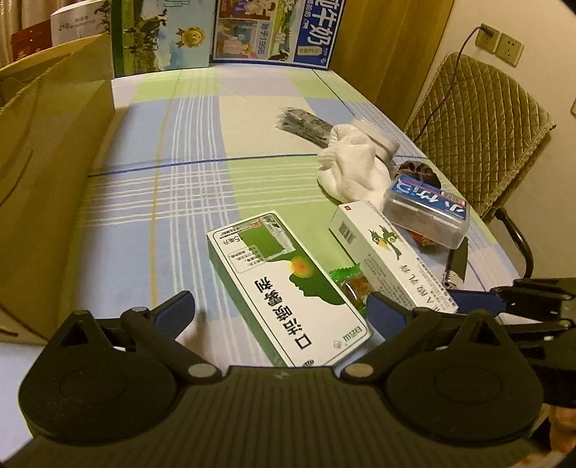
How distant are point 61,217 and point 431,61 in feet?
3.566

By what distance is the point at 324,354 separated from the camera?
135mm

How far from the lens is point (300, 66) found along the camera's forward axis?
21.75 inches

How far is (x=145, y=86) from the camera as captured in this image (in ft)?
1.283

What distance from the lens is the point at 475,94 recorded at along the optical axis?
0.565m

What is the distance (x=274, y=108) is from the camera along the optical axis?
381 millimetres

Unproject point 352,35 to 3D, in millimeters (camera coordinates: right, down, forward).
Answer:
(201, -543, 595)

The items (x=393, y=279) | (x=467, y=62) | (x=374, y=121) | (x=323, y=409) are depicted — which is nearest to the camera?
(x=323, y=409)

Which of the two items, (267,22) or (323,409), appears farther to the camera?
(267,22)

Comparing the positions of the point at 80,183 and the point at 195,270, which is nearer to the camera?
the point at 195,270

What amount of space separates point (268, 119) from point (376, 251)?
253 millimetres

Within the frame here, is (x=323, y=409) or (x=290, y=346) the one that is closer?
(x=323, y=409)

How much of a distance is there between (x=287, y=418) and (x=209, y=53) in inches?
23.21

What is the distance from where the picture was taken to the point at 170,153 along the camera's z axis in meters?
0.276

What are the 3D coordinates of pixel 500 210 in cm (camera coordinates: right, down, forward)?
(40.0, -3.1, 37.0)

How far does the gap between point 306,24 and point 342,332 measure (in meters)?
0.607

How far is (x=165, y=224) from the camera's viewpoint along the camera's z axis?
21.3 cm

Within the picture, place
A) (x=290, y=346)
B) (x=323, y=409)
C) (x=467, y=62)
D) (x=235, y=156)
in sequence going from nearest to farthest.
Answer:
(x=323, y=409) → (x=290, y=346) → (x=235, y=156) → (x=467, y=62)

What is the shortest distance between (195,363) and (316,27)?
2.130 ft

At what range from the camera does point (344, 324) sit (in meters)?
0.148

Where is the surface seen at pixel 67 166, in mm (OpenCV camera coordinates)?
(-190, -55, 179)

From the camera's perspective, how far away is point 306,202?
0.258 meters

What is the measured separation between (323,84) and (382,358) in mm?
551
